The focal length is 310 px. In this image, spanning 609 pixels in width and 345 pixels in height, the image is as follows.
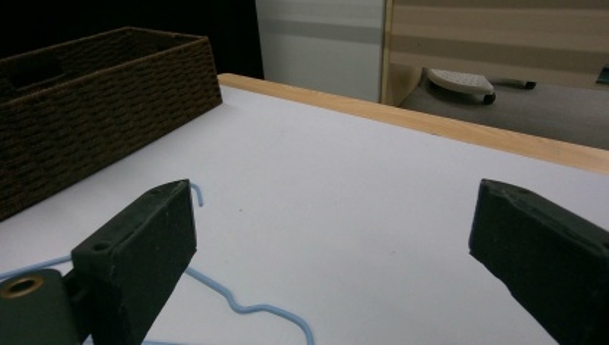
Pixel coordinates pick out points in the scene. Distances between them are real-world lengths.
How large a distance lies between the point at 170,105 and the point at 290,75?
1370 mm

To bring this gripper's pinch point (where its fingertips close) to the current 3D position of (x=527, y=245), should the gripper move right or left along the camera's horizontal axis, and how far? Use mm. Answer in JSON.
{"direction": "right", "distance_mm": 45}

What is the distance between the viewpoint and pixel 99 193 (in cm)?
40.1

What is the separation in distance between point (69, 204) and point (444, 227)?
1.438ft

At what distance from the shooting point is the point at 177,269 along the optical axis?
82mm

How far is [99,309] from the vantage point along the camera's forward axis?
0.062m

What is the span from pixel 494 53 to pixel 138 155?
4.287 feet

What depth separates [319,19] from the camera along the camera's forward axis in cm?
150.9

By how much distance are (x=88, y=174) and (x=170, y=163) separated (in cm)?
11.0

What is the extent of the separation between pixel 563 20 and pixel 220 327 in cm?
137.5

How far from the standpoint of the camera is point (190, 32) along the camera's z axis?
1335 mm

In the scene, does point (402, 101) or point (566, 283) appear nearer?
point (566, 283)

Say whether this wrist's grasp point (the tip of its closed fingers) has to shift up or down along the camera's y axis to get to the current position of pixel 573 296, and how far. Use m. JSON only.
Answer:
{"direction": "down", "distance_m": 0.019}

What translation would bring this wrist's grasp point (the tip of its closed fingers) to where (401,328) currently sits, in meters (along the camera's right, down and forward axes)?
(0.064, 0.111, 0.121)

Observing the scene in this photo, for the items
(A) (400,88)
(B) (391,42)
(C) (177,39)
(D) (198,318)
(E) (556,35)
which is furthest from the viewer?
(A) (400,88)

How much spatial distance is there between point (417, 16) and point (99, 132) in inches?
50.93

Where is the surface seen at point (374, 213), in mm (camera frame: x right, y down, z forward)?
(74, 44, 331)

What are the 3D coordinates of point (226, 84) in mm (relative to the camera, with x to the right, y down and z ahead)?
(-175, -198, 701)

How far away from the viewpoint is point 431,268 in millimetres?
272

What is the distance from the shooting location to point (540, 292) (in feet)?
0.236

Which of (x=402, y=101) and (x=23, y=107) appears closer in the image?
(x=23, y=107)

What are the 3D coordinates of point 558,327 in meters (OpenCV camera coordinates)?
(0.056, 0.034, 0.069)

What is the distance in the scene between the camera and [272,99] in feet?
1.913

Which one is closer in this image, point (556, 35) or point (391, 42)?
point (556, 35)

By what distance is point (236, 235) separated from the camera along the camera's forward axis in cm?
32.4

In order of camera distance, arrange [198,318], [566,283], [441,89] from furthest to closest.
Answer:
[441,89]
[198,318]
[566,283]

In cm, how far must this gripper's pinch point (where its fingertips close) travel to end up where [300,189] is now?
26.1
